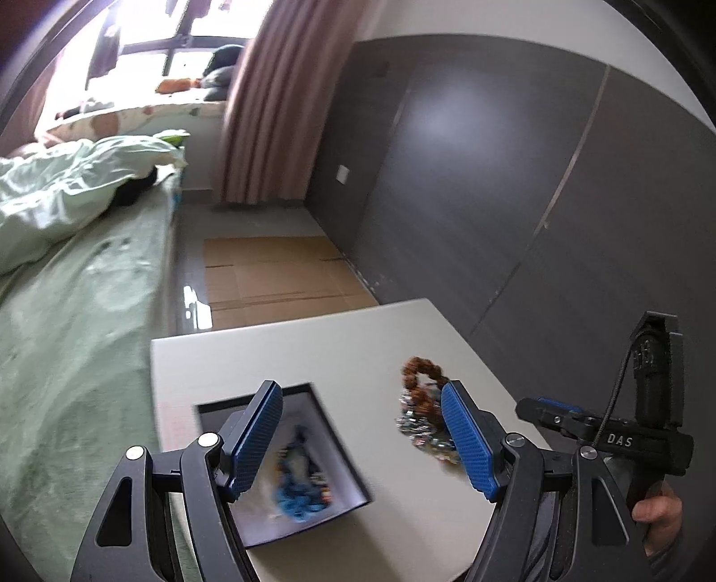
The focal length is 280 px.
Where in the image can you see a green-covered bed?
(67, 314)

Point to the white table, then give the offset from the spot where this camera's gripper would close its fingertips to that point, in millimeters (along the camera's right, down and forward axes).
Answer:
(313, 349), offset (-56, 12, 200)

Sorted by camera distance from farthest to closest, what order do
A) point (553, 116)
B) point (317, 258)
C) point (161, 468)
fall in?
point (317, 258)
point (553, 116)
point (161, 468)

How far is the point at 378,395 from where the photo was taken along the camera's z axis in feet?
1.015

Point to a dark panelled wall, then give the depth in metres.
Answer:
(492, 179), 0.666 metres

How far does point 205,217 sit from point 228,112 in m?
0.602

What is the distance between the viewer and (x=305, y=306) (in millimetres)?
1041

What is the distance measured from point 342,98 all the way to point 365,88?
0.733ft

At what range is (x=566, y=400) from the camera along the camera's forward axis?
55.1cm

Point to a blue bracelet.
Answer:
(300,488)

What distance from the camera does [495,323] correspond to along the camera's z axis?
2.410 ft

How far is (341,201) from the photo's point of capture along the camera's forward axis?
1.343 metres

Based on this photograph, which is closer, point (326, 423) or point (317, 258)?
point (326, 423)

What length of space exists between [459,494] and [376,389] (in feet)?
0.518

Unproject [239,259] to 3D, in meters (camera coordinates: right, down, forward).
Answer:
(-0.537, -0.228, 1.131)

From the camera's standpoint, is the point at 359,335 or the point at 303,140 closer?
the point at 359,335

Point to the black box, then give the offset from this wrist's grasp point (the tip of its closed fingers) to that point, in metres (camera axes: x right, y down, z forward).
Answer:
[328,467], offset (-0.026, 0.096, 0.073)

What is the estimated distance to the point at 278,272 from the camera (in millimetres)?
1142

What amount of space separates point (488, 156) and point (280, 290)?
2.907 feet

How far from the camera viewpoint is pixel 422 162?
0.875 meters

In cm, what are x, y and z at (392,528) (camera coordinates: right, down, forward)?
(2.9, 19.9, 19.3)

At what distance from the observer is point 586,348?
0.503 meters
